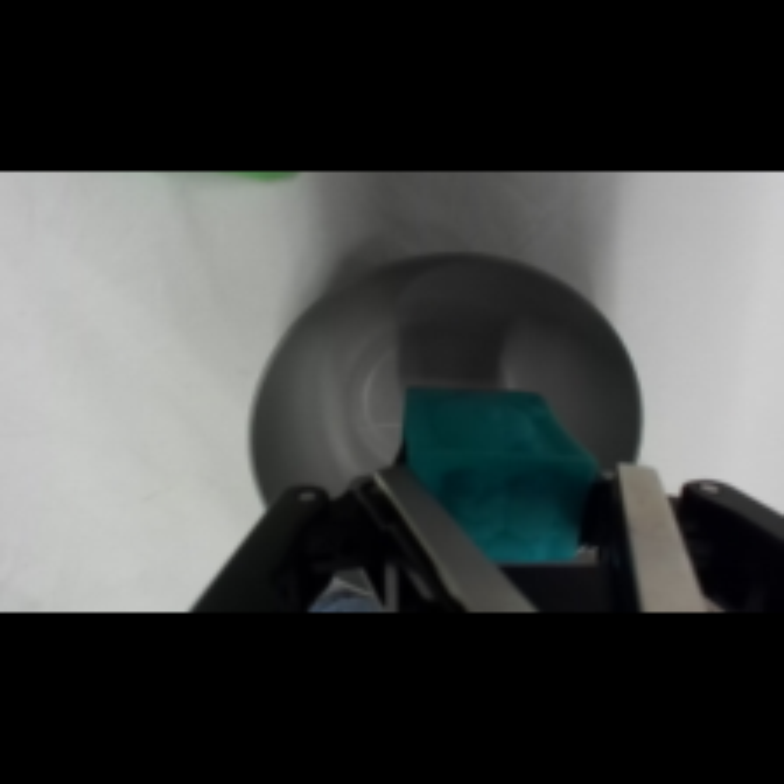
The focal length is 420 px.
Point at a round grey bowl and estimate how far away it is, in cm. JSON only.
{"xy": [327, 411], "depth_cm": 22.6}
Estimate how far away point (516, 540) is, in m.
0.122
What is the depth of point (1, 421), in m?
0.243
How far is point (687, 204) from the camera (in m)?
0.205
